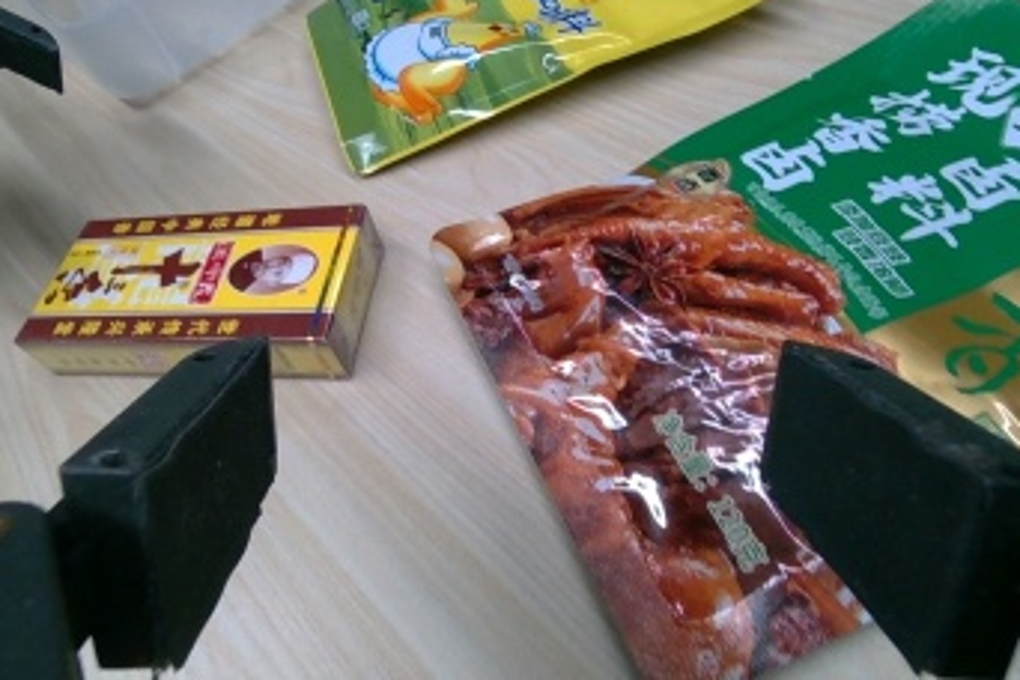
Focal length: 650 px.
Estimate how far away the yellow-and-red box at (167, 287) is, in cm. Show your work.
True size ≈ 12.2 cm
Edges: (50, 286), (372, 291)
Size in pixels = √((372 − 50)² + (291 − 286)²) = 322 px
Depth = focal length × true size ÷ size in pixels = 650 × 12.2 ÷ 322 = 24.6 cm
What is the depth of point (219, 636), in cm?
17.6
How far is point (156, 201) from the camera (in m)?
0.296
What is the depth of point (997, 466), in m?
0.064
